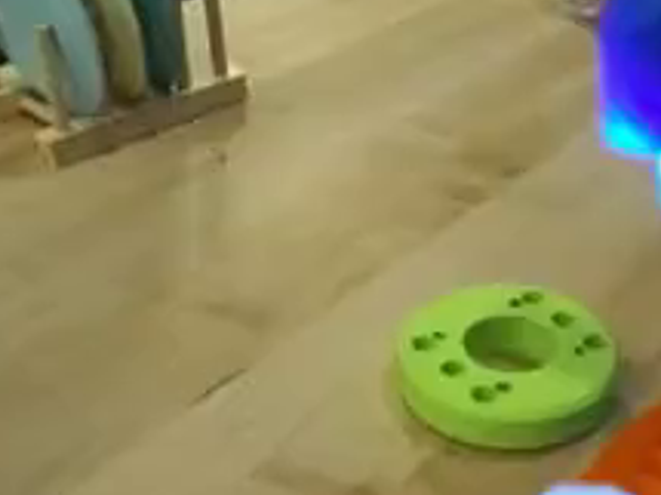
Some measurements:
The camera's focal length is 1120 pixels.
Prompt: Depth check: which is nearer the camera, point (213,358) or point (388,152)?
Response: Point (213,358)

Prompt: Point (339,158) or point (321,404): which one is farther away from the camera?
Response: Point (339,158)

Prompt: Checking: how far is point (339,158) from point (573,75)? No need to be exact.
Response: ~19cm

